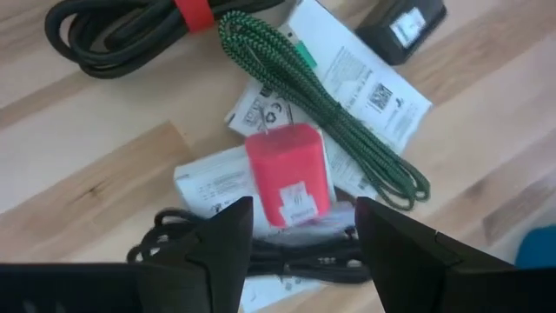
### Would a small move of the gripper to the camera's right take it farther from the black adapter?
No.

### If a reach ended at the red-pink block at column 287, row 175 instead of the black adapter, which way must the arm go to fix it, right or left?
Right.

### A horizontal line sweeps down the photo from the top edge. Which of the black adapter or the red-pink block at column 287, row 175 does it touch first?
The black adapter.

